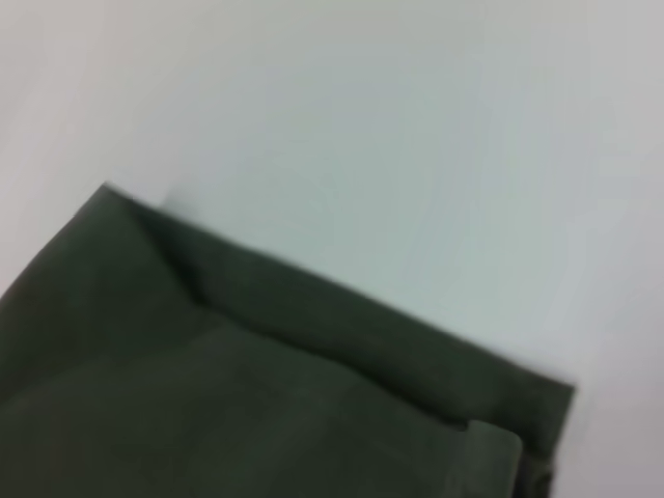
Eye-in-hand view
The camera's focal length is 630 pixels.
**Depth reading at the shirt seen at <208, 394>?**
Roughly 276 millimeters

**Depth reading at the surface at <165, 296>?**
Roughly 292 millimeters

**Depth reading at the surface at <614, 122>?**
Roughly 279 millimeters

